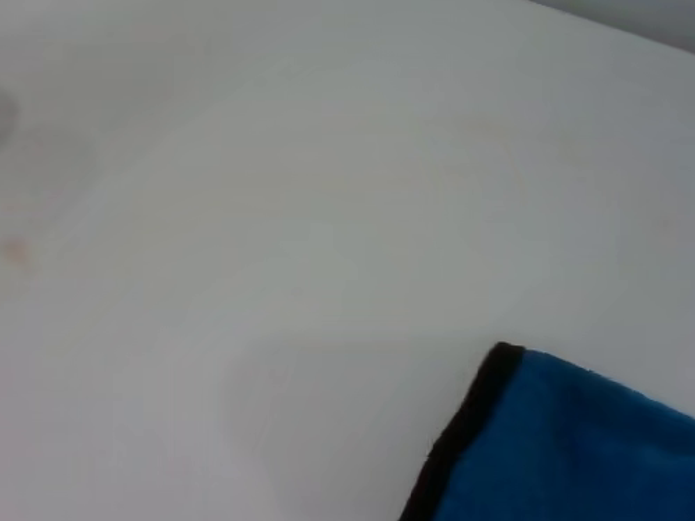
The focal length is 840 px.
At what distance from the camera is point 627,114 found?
1.087ft

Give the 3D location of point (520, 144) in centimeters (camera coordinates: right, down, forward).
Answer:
(6.7, -4.5, 32.8)

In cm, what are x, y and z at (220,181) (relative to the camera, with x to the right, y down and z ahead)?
(-5.0, -3.1, 33.5)

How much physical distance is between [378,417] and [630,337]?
8.2 centimetres

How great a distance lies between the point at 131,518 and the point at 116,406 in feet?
0.132

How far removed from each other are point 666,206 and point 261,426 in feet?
0.522

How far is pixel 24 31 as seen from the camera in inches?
16.80

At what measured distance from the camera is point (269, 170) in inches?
13.21

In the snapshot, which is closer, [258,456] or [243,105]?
[258,456]

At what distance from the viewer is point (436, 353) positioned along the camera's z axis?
26.9cm

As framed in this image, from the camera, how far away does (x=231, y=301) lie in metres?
0.293

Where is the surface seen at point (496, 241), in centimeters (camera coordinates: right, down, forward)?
(5.2, -0.7, 29.7)

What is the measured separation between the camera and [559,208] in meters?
0.304

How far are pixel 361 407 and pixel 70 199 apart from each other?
6.15 inches

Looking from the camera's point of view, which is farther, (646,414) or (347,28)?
(347,28)

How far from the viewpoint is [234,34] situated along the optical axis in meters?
0.403

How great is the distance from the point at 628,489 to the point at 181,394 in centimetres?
13.6

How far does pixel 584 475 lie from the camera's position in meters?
0.239

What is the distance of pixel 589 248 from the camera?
290 millimetres

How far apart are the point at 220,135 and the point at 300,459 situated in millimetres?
157

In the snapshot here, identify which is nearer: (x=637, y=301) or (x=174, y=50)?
(x=637, y=301)
